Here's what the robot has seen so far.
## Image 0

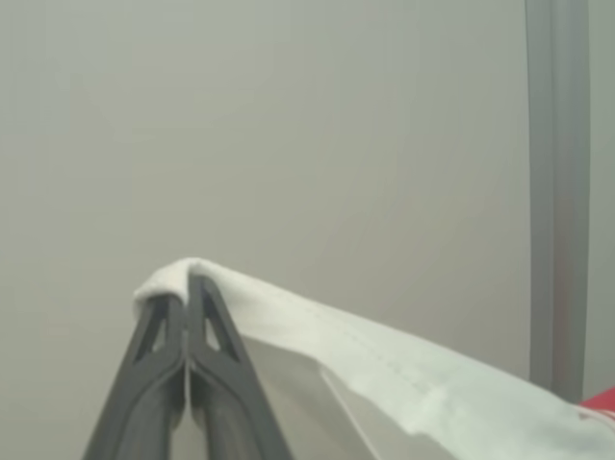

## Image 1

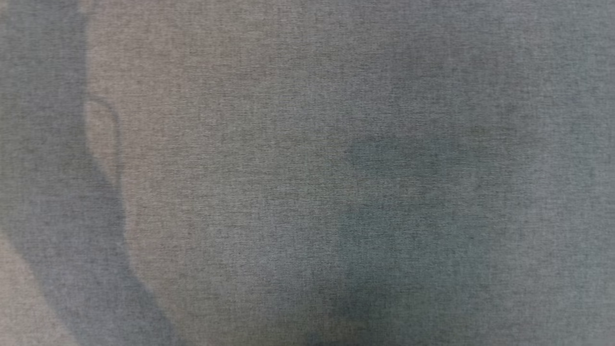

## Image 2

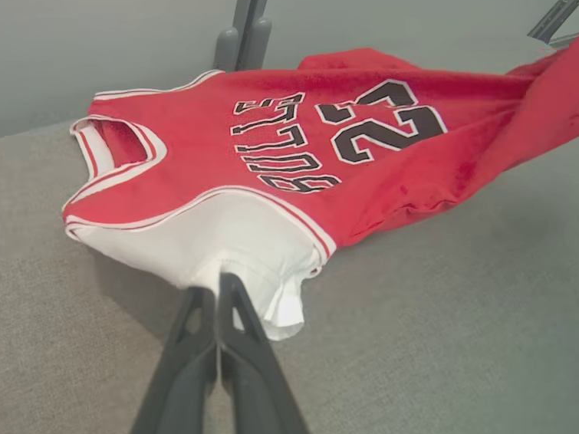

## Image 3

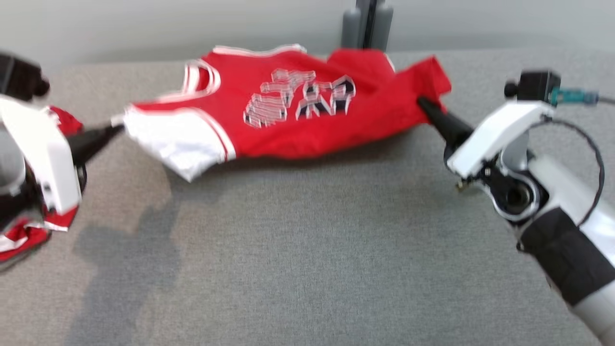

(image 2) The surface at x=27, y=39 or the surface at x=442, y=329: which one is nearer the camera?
The surface at x=442, y=329 is closest.
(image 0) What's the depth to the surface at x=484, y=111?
About 45.8 cm from the camera.
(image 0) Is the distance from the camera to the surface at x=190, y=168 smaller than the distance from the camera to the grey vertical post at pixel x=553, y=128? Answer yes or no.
yes
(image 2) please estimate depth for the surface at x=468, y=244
37.9 cm.
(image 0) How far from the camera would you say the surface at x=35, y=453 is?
Around 29.1 cm.
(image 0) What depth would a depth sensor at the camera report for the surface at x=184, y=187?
I'd estimate 32.8 cm.
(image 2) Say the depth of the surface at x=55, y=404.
It's roughly 20.7 cm from the lens.
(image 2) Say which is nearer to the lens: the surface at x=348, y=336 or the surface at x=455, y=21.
Pretty sure it's the surface at x=348, y=336.
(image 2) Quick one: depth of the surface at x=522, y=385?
It's about 32.6 cm away.
